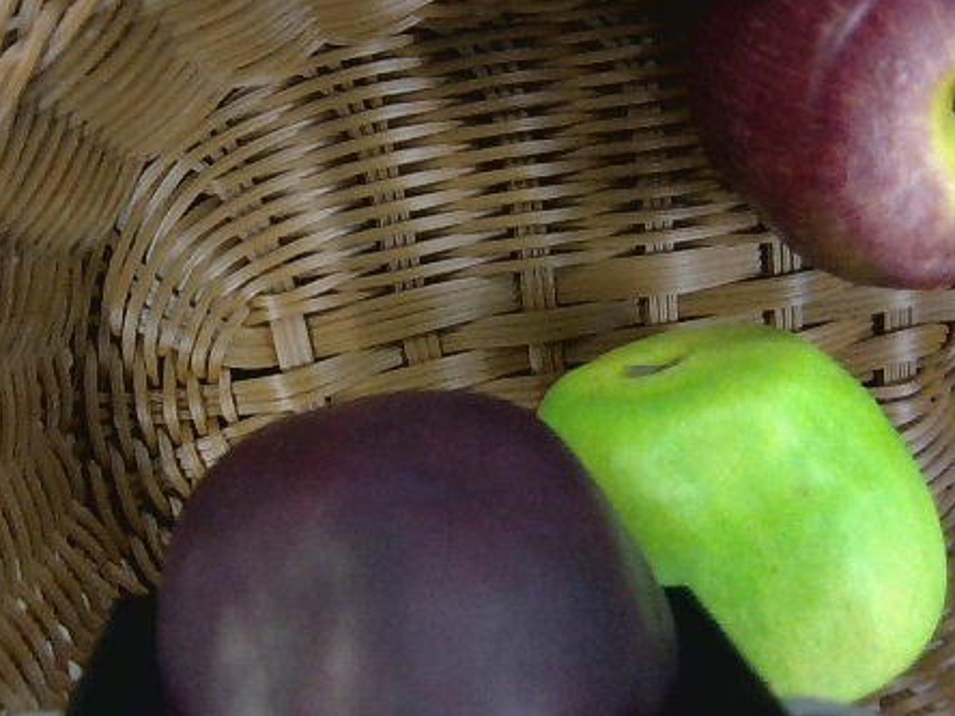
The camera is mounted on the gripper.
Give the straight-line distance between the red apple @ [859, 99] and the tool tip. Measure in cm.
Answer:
About 13.2 cm.
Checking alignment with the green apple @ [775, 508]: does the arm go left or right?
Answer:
Right, no doubt.
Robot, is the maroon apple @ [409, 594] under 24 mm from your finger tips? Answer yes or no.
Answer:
No.
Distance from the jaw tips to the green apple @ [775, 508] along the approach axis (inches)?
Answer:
Around 1.1 in to go.
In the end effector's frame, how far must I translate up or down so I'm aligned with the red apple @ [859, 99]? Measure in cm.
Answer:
It's 8.8 cm up in the gripper's frame.
